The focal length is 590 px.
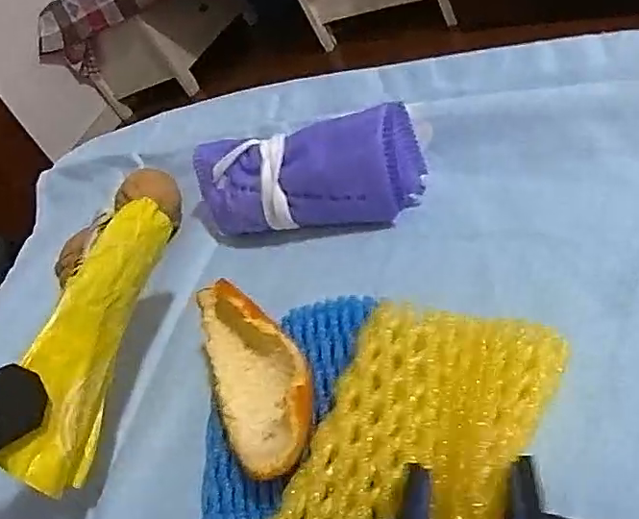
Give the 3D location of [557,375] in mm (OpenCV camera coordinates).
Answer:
(56, 27, 129)

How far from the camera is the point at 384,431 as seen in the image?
13.1cm

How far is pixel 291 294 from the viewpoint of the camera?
203 millimetres

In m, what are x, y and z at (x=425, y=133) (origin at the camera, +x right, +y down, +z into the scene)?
(0.038, -0.047, 0.214)

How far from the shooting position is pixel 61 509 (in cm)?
19.6

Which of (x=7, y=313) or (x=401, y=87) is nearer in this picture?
(x=401, y=87)

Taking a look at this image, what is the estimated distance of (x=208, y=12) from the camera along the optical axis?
1.870m

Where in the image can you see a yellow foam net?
[427,404]

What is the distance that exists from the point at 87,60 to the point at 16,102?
0.280 meters

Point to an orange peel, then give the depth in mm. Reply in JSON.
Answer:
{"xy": [258, 375], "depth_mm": 166}

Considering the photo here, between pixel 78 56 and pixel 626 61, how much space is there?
1998mm

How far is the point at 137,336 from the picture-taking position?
0.234 meters

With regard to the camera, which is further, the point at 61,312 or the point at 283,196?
the point at 283,196

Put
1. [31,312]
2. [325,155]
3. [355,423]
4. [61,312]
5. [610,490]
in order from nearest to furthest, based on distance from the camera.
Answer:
1. [610,490]
2. [355,423]
3. [61,312]
4. [325,155]
5. [31,312]

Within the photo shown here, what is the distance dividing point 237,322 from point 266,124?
0.124 metres

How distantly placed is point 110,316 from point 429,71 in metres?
0.152

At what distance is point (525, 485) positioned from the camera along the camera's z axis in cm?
10.2

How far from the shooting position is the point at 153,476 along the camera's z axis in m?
0.182

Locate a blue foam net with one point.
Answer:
(244, 511)

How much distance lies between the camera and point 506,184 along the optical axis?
185mm
